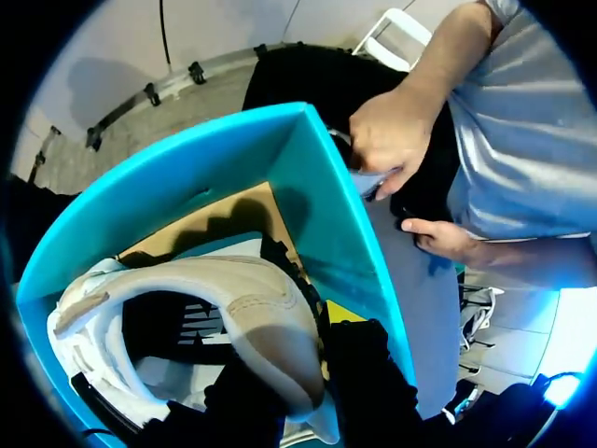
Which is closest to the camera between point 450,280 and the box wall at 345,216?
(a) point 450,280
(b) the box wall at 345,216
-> b
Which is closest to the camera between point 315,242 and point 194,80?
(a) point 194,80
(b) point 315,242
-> b
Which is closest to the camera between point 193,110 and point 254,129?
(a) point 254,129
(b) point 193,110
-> a
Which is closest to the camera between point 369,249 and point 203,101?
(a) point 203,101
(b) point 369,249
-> b
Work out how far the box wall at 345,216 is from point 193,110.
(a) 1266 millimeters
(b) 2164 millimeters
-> a
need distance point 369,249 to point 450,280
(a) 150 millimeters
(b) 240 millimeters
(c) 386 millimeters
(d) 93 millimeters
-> c
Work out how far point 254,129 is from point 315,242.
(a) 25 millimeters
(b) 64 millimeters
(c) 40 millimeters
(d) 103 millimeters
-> d
